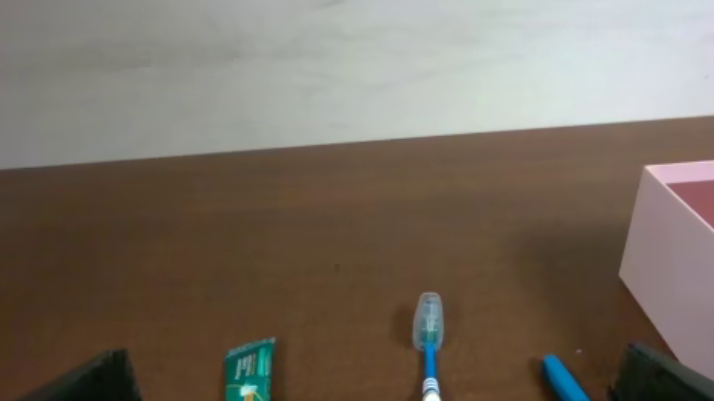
- Pixel (591,221) — depth?
- About 43.1 cm
- Work out how far pixel (408,351) is from the camera's viewpoint.
- About 32.3 cm
- Camera distance of pixel (574,54)?
- About 57.8 cm
- How far is pixel (64,348) from me, looking through this camera?
- About 35.5 cm
